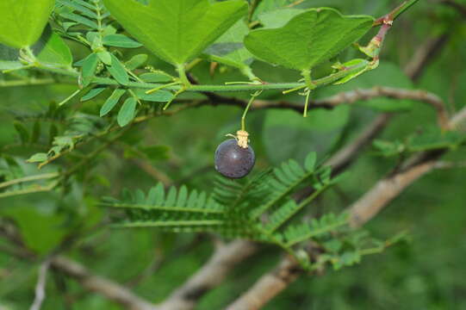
If you measured the heart-shaped leaf @ (x=307, y=39) with a tape, what would you get along its longest side?
2.8 centimetres
Would you say the heart-shaped leaf @ (x=307, y=39) or the round fruit is farther from the camera?
the round fruit
What's the physical length of the vine stem @ (x=247, y=108)?
1.0 centimetres
Could you tell me the width of the round fruit?
1.0 centimetres
